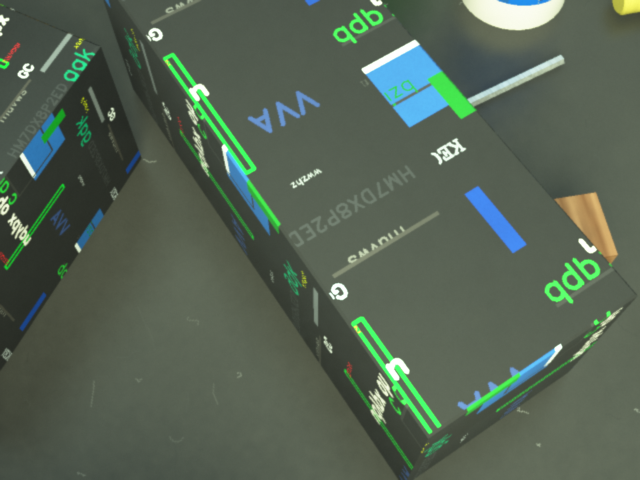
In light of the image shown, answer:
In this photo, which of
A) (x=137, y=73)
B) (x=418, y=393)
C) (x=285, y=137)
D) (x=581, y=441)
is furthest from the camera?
(x=137, y=73)

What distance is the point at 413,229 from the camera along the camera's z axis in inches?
9.56

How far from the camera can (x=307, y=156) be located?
0.253 m

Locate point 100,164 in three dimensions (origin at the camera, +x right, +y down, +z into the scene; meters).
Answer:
(-0.078, -0.027, 0.307)

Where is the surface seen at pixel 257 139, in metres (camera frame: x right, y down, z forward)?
(-0.018, -0.030, 0.255)

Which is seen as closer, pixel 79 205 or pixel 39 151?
pixel 39 151

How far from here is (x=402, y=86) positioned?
0.863 feet

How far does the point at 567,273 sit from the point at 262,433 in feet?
0.385

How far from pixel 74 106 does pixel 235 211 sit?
6.1 centimetres

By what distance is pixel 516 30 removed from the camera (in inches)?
14.35

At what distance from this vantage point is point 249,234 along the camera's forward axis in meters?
0.291

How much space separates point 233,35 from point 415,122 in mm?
64

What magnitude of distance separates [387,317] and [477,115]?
7.0cm

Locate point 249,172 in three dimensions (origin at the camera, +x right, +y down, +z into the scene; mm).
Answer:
(-20, -19, 250)

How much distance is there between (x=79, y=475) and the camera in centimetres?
28.7

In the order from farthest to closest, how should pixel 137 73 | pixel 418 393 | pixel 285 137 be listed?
pixel 137 73, pixel 285 137, pixel 418 393

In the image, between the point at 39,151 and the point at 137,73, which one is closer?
the point at 39,151

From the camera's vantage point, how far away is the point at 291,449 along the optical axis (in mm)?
290

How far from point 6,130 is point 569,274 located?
0.554ft

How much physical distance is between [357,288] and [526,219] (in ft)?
0.171

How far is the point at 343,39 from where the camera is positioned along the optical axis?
0.271 m

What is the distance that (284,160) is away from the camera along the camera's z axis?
25.2cm
